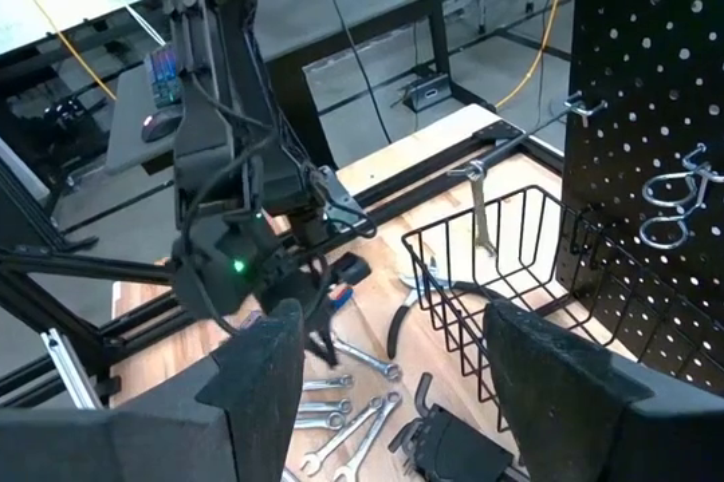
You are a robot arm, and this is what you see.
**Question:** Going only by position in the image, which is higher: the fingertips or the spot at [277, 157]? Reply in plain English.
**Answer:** The spot at [277, 157] is higher in the image.

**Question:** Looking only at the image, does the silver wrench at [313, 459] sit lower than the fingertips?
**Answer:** Yes.

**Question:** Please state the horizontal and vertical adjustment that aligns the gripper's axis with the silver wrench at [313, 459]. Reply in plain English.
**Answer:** Go 5.6 cm to the left and 32.2 cm down.

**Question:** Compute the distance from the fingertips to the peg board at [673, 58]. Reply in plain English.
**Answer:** About 26.3 cm straight-line.

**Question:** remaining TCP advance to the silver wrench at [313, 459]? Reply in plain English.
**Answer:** Around 25.3 cm forward.

